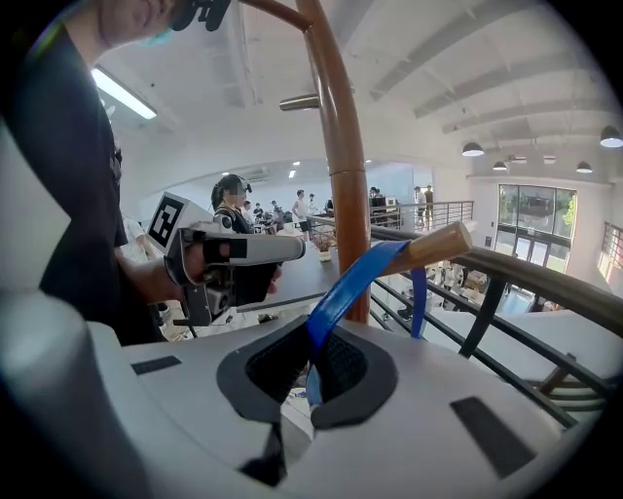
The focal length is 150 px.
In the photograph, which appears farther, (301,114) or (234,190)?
(301,114)

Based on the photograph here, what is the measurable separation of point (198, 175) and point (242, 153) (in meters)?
1.002

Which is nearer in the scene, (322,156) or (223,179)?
(223,179)

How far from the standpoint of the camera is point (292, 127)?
2.459m

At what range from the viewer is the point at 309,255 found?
135.4 centimetres

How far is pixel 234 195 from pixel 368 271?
1.212 metres

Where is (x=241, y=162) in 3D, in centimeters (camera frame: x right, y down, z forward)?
(-135.7, -156.3, 247.5)

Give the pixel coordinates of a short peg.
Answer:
[443,245]

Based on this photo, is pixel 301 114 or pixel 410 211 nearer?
pixel 301 114

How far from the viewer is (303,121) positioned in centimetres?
246.4

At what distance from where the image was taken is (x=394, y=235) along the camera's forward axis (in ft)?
2.506

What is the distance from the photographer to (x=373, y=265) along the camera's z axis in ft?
0.315

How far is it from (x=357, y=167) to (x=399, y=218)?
14.821 feet

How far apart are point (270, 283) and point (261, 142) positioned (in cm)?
313.5

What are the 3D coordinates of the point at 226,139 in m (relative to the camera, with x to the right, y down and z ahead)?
(-1.640, -1.975, 2.231)

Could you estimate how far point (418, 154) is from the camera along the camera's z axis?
3.243m

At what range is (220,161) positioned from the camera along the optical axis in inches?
92.61

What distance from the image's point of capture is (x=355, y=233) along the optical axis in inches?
4.77
